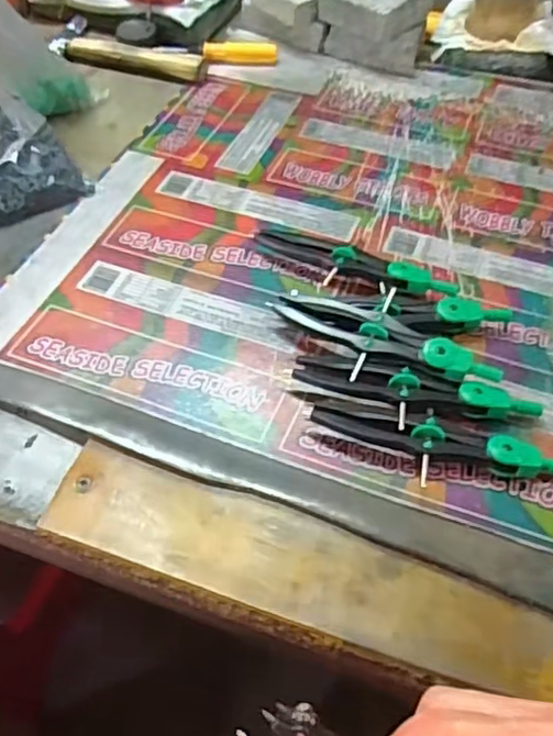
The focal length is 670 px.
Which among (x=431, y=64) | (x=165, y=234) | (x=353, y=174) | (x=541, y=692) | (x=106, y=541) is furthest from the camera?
(x=431, y=64)

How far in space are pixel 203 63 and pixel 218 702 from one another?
2.524ft

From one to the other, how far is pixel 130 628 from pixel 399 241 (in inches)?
25.24

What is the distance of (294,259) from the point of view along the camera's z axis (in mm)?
466

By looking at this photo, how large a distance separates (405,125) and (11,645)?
676mm

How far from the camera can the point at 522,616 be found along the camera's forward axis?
30.8 centimetres

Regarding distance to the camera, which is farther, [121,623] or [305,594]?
[121,623]

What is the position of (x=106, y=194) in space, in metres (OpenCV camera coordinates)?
(-0.130, -0.132, 0.513)

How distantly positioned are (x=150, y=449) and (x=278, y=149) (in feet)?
1.026

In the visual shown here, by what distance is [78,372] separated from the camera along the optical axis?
398 millimetres

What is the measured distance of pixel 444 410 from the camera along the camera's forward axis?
385 mm

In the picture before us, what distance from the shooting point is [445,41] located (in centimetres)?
66.2

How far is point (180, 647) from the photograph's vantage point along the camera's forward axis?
87.6cm

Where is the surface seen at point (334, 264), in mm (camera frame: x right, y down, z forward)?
(38, -68, 449)

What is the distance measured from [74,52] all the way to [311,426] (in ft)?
1.534

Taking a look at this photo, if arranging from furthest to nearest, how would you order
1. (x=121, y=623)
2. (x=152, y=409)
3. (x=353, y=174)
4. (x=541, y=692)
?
(x=121, y=623) → (x=353, y=174) → (x=152, y=409) → (x=541, y=692)

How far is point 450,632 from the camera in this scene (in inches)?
11.94

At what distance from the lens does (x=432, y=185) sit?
0.534 metres

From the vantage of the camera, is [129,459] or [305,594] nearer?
[305,594]

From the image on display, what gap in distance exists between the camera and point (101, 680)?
0.839 metres

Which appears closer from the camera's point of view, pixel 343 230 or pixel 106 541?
pixel 106 541

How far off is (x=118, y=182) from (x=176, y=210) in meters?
0.057

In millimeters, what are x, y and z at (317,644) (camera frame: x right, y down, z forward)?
(19, 129, 306)
